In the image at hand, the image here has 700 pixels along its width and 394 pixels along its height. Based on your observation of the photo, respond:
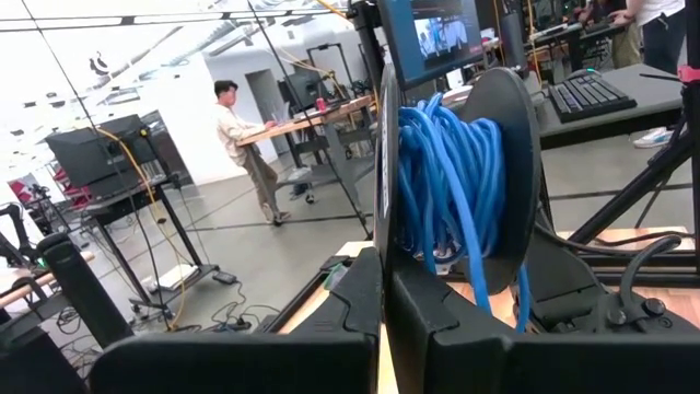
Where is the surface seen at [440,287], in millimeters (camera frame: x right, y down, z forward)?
(18, 18, 74)

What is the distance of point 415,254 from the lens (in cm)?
10.8

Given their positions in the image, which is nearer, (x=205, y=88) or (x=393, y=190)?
(x=393, y=190)

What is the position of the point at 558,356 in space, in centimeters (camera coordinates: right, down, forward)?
(2.0, 1.5, 3.4)

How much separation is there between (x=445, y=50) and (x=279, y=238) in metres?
2.591

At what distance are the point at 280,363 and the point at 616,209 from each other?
2.088 feet

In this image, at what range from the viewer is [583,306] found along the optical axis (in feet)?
0.990

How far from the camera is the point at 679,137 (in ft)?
1.515

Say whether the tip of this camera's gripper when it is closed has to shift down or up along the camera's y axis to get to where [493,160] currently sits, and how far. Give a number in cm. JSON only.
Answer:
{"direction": "up", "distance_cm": 3.1}

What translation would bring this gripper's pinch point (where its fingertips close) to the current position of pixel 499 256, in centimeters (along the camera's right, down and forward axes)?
(3.6, -0.1, 0.2)

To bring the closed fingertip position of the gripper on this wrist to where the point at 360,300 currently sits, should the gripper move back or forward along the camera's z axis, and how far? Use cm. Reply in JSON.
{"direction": "back", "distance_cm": 4.1}

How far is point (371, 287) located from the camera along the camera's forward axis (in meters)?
0.074

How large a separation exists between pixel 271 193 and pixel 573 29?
114.20 inches

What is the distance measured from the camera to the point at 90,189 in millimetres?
2343

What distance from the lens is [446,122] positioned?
0.114m

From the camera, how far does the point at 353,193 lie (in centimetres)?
310.8

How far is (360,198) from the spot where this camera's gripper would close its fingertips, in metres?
3.225

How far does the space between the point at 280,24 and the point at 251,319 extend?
4.218 metres

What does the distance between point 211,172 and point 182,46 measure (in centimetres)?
186.1

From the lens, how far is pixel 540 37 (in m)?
2.757

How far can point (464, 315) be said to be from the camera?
0.204ft

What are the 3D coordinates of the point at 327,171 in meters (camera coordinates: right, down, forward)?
(-0.252, -0.292, 3.571)

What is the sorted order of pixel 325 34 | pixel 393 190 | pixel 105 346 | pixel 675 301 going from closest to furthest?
pixel 393 190 < pixel 675 301 < pixel 105 346 < pixel 325 34

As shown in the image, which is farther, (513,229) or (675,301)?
(675,301)

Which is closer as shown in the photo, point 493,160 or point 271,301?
point 493,160

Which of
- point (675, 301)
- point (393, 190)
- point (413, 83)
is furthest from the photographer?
point (413, 83)
